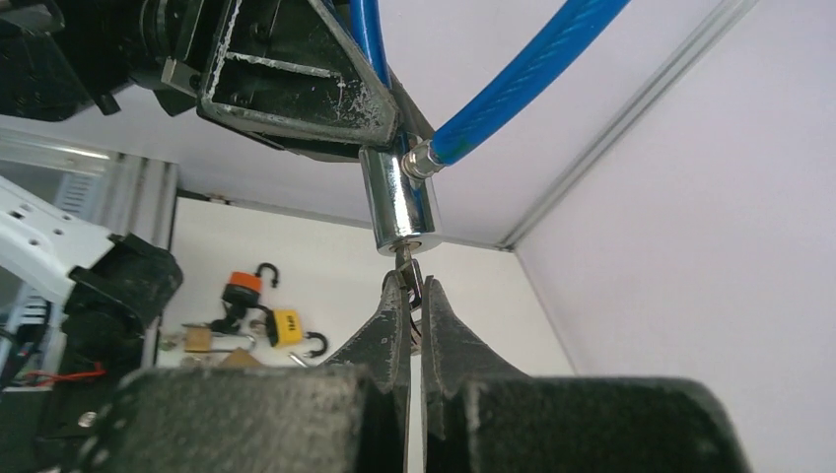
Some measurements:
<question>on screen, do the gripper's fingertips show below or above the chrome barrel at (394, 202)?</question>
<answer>Below</answer>
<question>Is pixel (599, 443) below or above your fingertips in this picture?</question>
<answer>Below</answer>
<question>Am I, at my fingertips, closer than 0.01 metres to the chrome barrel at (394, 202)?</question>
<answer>No</answer>
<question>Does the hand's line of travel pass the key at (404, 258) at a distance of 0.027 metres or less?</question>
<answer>Yes</answer>
